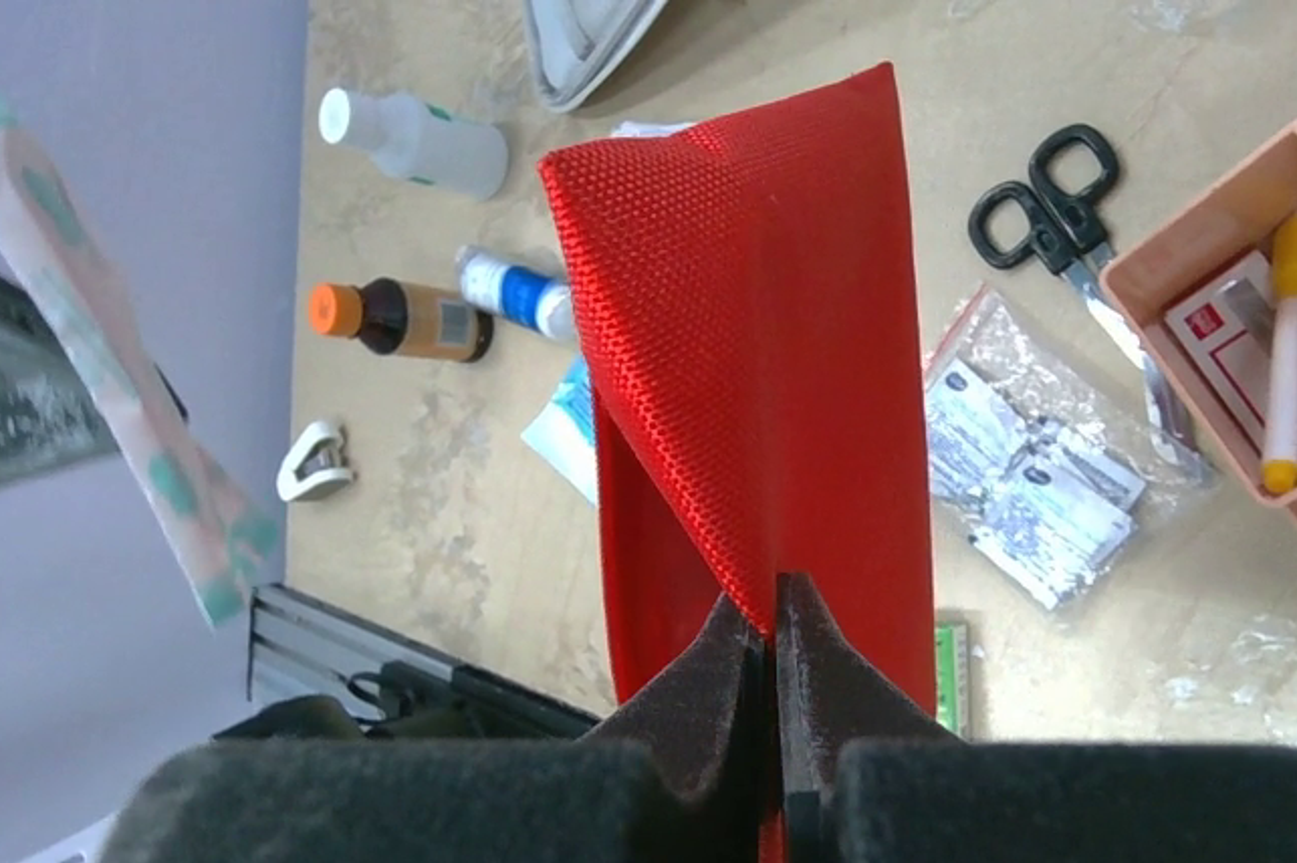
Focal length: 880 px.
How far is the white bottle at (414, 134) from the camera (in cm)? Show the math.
Real size ~ 4.3 cm
Endpoints: (399, 176), (426, 103)
Size in the image = sqrt((426 - 399)**2 + (176 - 103)**2) = 78 px
Depth = focal length * real size / size in the image = 880 * 4.3 / 78 = 48.5 cm
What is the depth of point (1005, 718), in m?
0.37
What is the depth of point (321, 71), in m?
0.64
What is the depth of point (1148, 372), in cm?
33.2
